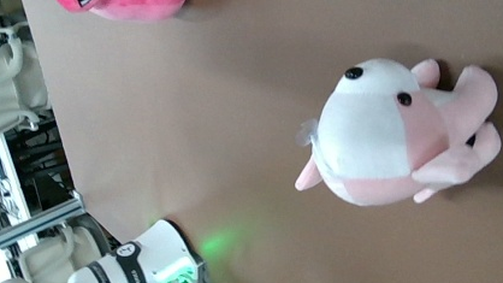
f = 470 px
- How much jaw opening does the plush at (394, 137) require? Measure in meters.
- Approx. 0.104m
